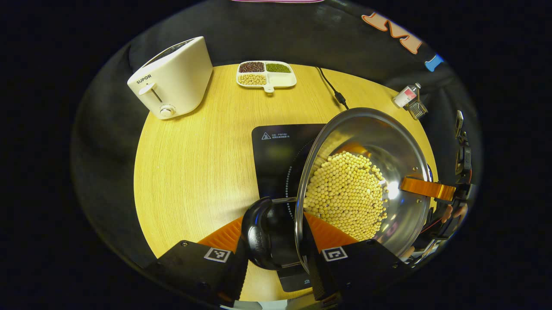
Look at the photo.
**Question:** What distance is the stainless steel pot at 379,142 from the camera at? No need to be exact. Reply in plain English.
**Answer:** In this image, the depth of the stainless steel pot at 379,142 is roughly 7 inches.

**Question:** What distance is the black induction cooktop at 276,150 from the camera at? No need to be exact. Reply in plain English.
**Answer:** In this image, the depth of the black induction cooktop at 276,150 is roughly 8 inches.

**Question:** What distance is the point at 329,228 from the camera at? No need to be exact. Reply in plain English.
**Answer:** In this image, the depth of the point at 329,228 is roughly 4 inches.

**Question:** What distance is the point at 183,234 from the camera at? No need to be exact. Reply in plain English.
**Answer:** In this image, the depth of the point at 183,234 is roughly 7 inches.

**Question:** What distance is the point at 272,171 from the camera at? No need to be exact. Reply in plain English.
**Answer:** In this image, the depth of the point at 272,171 is roughly 7 inches.

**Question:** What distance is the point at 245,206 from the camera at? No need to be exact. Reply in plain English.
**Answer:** In this image, the depth of the point at 245,206 is roughly 8 inches.

